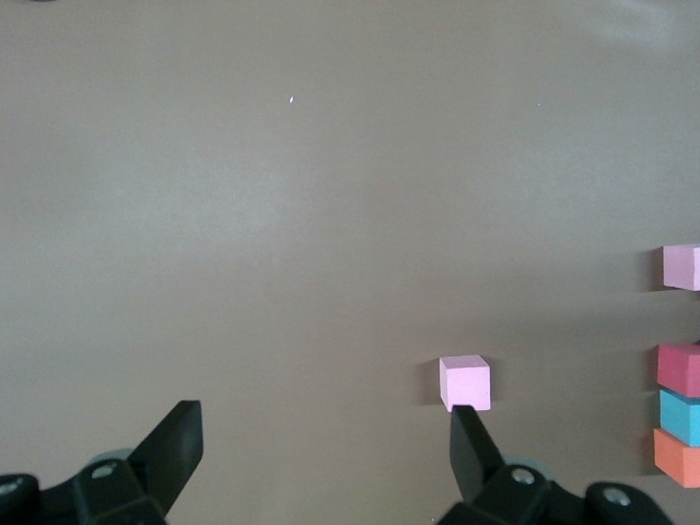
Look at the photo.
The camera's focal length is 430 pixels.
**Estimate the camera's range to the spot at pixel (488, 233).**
The depth is 63.2cm.

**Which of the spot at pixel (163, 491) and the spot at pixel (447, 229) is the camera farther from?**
My answer is the spot at pixel (447, 229).

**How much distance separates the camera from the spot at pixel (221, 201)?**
Its depth is about 63.9cm.

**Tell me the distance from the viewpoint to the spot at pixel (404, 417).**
65.9cm from the camera.

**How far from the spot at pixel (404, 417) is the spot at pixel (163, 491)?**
About 57.6cm.

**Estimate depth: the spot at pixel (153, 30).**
It's about 62.2cm away.

